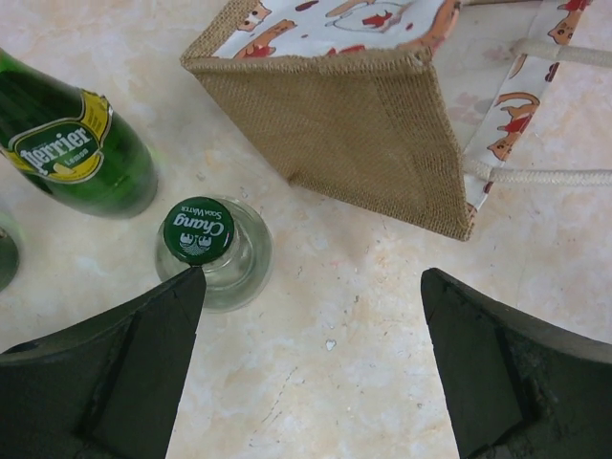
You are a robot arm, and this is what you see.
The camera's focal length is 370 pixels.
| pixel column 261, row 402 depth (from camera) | 11.5 inches |
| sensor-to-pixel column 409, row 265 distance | 12.9 inches |
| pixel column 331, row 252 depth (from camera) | 12.6 inches |
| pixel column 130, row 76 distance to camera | 12.7 inches |
